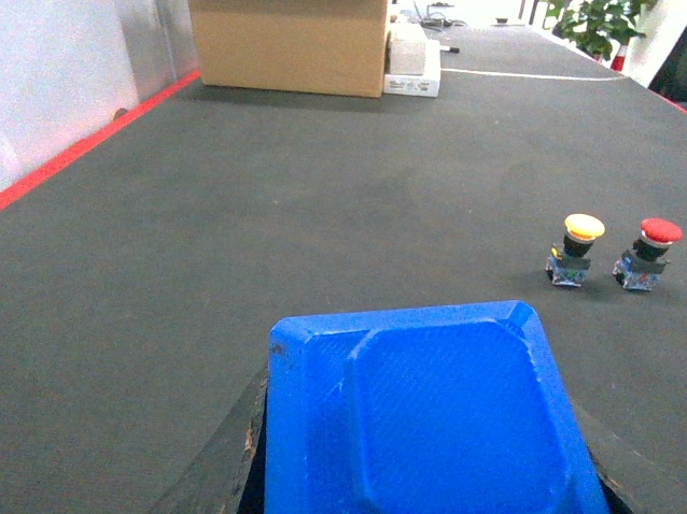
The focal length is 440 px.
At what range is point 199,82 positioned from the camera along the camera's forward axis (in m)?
1.148

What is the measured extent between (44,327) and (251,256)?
219 mm

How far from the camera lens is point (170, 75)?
112.9 cm

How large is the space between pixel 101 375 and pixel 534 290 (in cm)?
44.2

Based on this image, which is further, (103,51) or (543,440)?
(103,51)

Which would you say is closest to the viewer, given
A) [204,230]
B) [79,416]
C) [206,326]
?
[79,416]

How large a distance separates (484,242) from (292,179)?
32.1 cm

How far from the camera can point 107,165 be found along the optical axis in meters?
0.738

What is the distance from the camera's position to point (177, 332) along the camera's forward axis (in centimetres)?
42.5

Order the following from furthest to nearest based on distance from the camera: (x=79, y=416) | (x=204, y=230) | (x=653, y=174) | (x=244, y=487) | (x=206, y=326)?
(x=653, y=174), (x=204, y=230), (x=206, y=326), (x=79, y=416), (x=244, y=487)

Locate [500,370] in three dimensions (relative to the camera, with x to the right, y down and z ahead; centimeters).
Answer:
(2.4, 1.7, 6.5)

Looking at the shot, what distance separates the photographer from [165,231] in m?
0.574

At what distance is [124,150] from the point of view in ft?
2.593

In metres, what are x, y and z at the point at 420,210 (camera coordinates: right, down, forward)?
(0.112, -0.068, 0.634)

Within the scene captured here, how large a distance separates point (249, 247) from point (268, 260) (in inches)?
1.51

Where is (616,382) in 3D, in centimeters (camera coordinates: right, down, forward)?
(24.6, 11.3, 38.2)

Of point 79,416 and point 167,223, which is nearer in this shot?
point 79,416

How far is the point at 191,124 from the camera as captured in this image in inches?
35.70

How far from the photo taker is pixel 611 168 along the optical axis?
2.574ft

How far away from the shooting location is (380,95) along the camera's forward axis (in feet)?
3.544

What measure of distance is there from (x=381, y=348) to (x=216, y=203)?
2.001 ft

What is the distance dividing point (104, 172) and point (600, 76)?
4.660ft

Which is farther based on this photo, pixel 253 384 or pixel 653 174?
pixel 653 174
